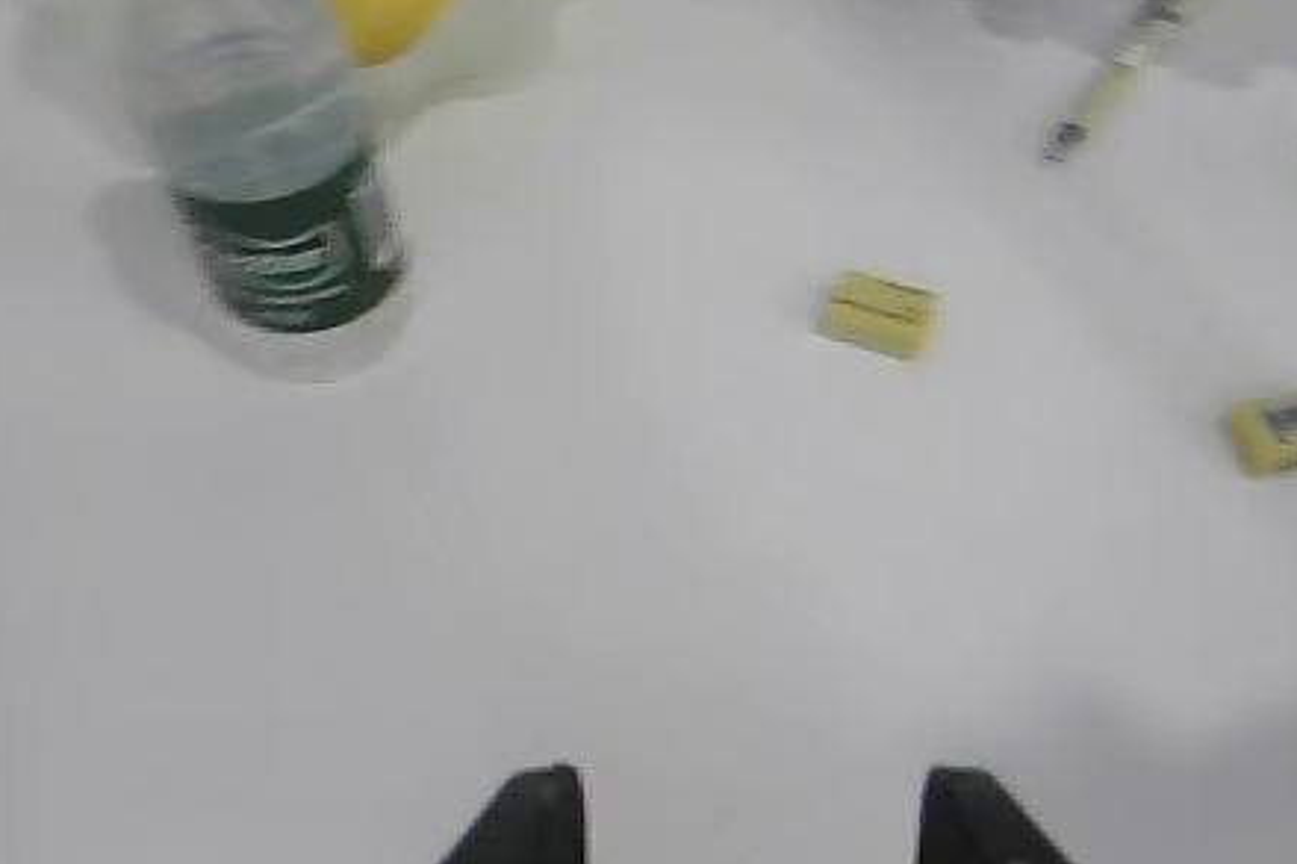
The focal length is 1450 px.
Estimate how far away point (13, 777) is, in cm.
37.7
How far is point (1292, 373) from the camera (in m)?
0.45
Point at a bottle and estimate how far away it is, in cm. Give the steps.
Pixel: (231, 66)
Endpoints: (135, 127), (350, 55)
Apparent size = sqrt((350 - 135)^2 + (127 - 55)^2) = 227 px
Actual size ≈ 5.9 cm
Depth = focal length * actual size / apparent size = 1450 * 5.9 / 227 = 37.7 cm
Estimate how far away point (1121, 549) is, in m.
0.41
